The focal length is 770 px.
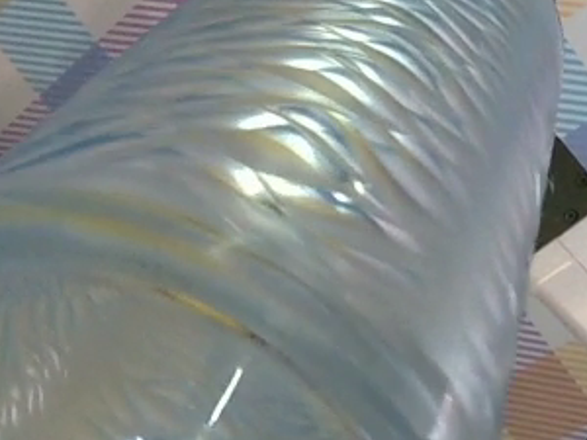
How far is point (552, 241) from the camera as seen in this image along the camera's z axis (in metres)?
0.35

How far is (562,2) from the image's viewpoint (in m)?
0.69

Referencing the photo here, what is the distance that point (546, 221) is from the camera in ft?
1.13

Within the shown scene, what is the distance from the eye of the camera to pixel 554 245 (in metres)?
0.35

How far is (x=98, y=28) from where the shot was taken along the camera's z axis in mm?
770

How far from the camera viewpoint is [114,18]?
765 millimetres

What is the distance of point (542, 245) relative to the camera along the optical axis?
1.155 feet
